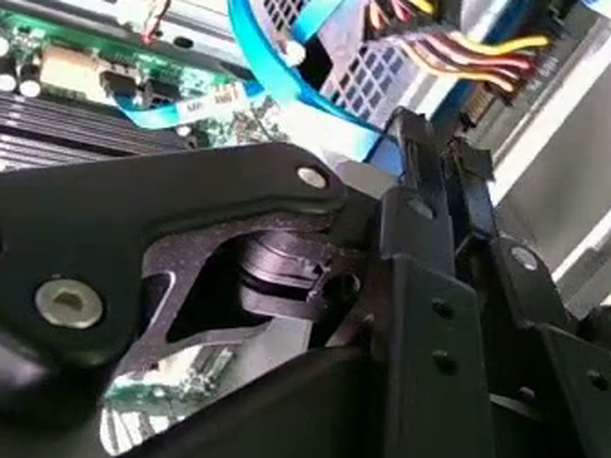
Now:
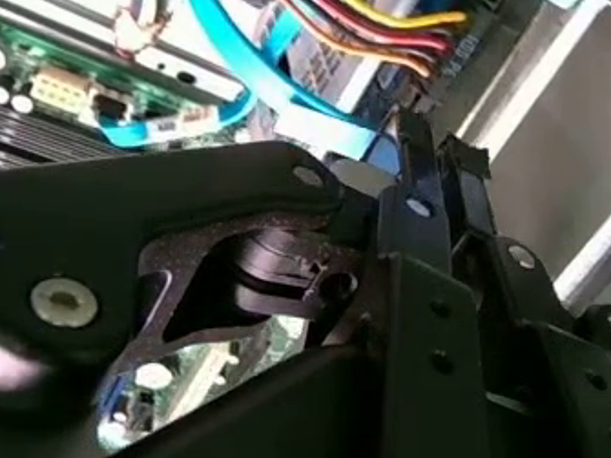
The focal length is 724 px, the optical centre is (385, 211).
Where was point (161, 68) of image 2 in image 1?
[159, 35]
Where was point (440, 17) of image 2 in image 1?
[525, 41]
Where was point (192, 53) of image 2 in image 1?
[190, 19]
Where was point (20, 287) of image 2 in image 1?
on the gripper
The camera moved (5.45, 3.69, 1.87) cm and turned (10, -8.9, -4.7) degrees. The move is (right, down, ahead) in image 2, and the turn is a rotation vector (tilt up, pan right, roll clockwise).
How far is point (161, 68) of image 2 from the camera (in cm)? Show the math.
In image 1: (159, 35)
Lens distortion: small
With the camera's turn undone = (159, 35) rotated by (-10, 8.9, 4.7) degrees = (291, 156)
Shift in x = 291 − 161 = 130 px
Pixels from centre = 291 − 385 = -94 px
Depth = (focal length × move right − pixels from centre × move ahead) ÷ shift = (724 × 5.45 − (-94) × 1.87) ÷ 130 = (3945.8 − (-175.78)) ÷ 130 = 4121.58 ÷ 130 = 31.7 cm
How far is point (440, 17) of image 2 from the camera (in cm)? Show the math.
In image 1: (525, 41)
Lens distortion: small
With the camera's turn undone = (525, 41) rotated by (-10, 8.9, 4.7) degrees = (650, 183)
Shift in x = 650 − 440 = 210 px
Pixels from centre = 650 − 385 = 265 px
Depth = (focal length × move right − pixels from centre × move ahead) ÷ shift = (724 × 5.45 − 265 × 1.87) ÷ 210 = (3945.8 − 495.55) ÷ 210 = 3450.25 ÷ 210 = 16.4 cm
